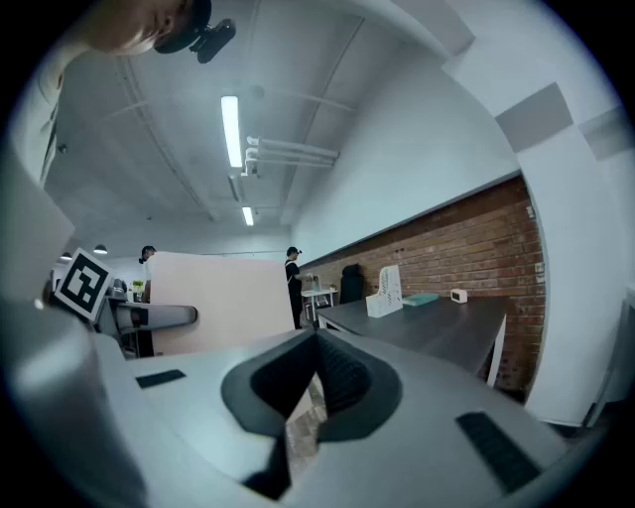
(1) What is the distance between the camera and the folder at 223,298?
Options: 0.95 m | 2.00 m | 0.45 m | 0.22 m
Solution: 0.22 m
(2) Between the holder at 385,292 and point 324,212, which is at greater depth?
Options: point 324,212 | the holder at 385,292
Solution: point 324,212
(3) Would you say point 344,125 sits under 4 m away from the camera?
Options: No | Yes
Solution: Yes
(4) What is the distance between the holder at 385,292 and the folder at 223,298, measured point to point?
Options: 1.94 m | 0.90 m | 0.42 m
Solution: 0.90 m
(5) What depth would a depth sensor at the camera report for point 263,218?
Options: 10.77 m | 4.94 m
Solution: 4.94 m
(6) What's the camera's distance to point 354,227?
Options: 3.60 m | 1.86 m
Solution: 1.86 m
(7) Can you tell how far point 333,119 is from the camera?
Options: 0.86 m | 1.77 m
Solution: 1.77 m
